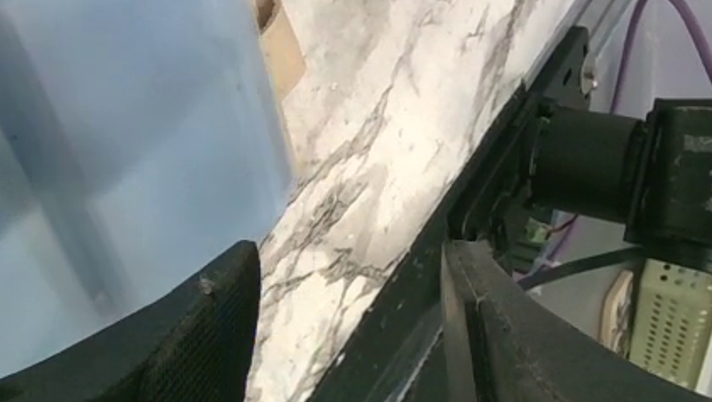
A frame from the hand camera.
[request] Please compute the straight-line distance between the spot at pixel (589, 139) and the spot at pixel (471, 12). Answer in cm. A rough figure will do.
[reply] 11 cm
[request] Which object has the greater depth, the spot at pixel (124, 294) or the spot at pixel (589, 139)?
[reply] the spot at pixel (589, 139)
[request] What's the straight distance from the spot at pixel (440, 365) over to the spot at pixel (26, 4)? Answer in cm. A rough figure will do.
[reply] 30 cm
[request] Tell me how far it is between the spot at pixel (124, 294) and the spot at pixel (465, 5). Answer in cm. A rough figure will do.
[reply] 22 cm
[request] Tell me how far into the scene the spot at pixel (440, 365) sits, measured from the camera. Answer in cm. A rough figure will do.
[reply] 40 cm
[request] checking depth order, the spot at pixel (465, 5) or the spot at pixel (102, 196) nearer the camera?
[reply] the spot at pixel (102, 196)
